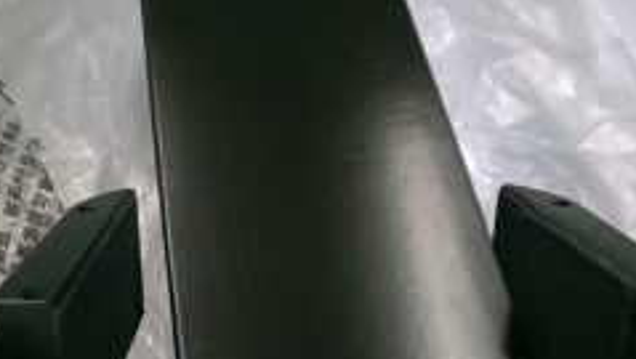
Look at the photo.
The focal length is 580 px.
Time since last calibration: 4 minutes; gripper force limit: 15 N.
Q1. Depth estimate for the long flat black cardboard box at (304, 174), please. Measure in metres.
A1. approx. 0.088m

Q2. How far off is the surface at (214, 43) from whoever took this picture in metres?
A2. approx. 0.098m

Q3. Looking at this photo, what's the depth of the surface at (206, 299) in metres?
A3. approx. 0.079m

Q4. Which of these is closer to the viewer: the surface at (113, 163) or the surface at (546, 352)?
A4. the surface at (546, 352)

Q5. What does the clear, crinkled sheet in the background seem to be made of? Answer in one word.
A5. Plastic

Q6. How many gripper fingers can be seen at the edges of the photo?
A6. There are two gripper fingers.

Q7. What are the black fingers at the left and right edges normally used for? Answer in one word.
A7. Gripping

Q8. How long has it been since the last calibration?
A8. It has been 4 minutes since the last calibration.

